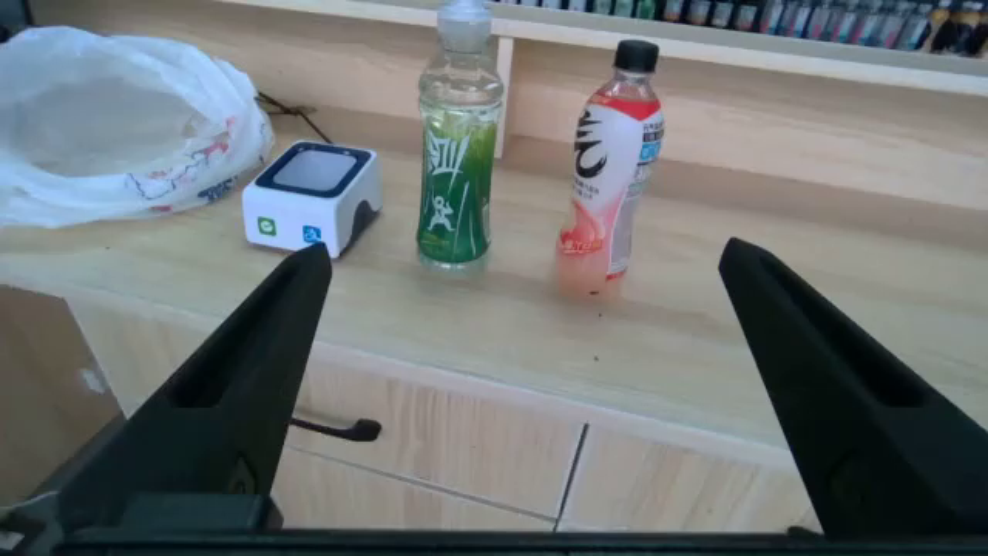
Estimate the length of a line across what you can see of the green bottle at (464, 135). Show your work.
Real size ≈ 5.7 cm
Edges: (424, 135), (496, 136)
Apparent size = sqrt((496 - 424)^2 + (136 - 135)^2) = 72 px
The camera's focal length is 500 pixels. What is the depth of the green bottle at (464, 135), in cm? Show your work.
Distance from the camera = focal length * real size / apparent size = 500 * 5.7 / 72 = 39.6 cm
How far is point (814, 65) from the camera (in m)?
0.560
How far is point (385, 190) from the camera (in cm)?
60.4
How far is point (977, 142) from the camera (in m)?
0.633
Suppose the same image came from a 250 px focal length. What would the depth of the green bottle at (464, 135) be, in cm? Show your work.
Distance from the camera = focal length * real size / apparent size = 250 * 5.7 / 72 = 19.8 cm
